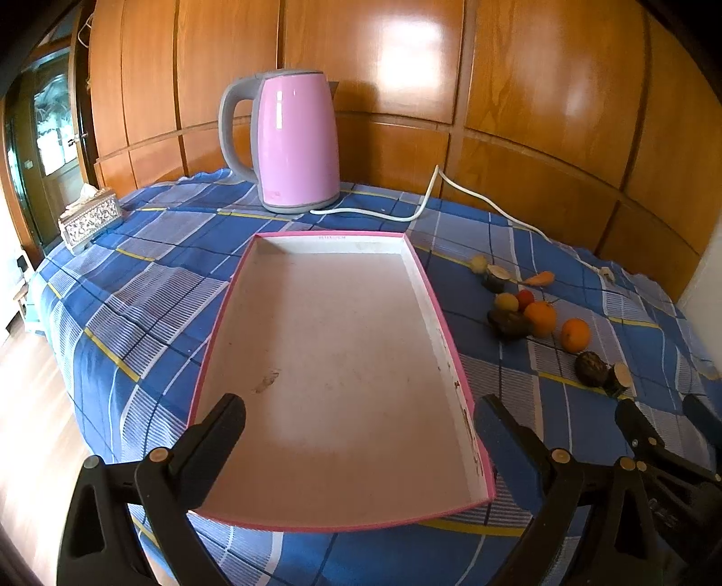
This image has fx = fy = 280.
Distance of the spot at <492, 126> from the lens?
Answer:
39.1 cm
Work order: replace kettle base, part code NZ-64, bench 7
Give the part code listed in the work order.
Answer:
NZ-64
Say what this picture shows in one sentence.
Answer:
A pink electric kettle, a shallow white tray with a pink rim and a group of small fruit-like items sit on a blue plaid tablecloth, with dark gripper parts in the foreground.
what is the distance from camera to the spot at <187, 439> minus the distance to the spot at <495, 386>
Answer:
-15.4 cm
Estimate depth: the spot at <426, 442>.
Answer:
18.0 cm
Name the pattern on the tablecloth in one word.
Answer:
Plaid
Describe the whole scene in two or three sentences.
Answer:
A table covered with a blue patterned cloth stands against glossy wooden panelling, with an empty pink-rimmed tray in the middle and a pink and grey kettle behind it. Orange, brown and dark small items are scattered on the right, and a decorated tissue box sits on the left. Black gripper parts reach in from the bottom of the view, and a doorway is visible at the far left.
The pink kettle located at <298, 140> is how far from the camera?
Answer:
35.4 cm
